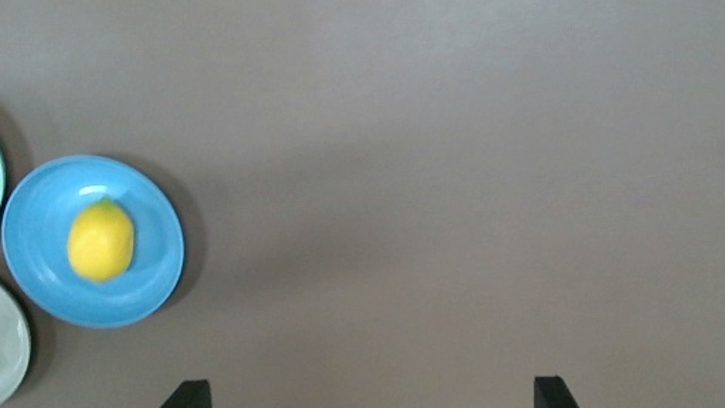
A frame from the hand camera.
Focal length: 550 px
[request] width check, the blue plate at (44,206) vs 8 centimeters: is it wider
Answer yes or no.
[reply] yes
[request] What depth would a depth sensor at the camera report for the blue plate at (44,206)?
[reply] approximately 61.5 centimeters
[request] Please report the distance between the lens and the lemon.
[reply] approximately 57.4 centimeters
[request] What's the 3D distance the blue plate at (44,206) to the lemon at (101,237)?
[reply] approximately 10.3 centimeters
